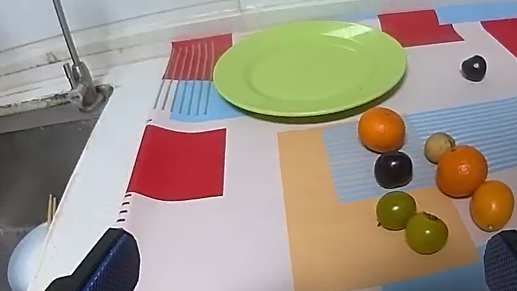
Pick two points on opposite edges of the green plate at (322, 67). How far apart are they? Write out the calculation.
Real size ~ 22.0 cm
Edge pixels: (215, 69), (405, 69)
Apparent size = 405 - 215 = 190 px
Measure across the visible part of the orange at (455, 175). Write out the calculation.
Real size ~ 4.2 cm
Edge pixels: (440, 190), (480, 151)
Apparent size = sqrt((480 - 440)**2 + (190 - 151)**2) = 56 px
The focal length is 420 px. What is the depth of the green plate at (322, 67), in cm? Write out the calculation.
Distance = focal length * real size / apparent size = 420 * 22.0 / 190 = 48.6 cm
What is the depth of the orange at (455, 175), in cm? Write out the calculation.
Distance = focal length * real size / apparent size = 420 * 4.2 / 56 = 31.5 cm
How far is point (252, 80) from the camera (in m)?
0.479
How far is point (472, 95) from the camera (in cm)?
42.8
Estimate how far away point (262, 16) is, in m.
0.572
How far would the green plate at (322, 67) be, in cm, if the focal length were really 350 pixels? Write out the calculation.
Distance = focal length * real size / apparent size = 350 * 22.0 / 190 = 40.5 cm
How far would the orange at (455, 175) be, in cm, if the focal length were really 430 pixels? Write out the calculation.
Distance = focal length * real size / apparent size = 430 * 4.2 / 56 = 32.2 cm
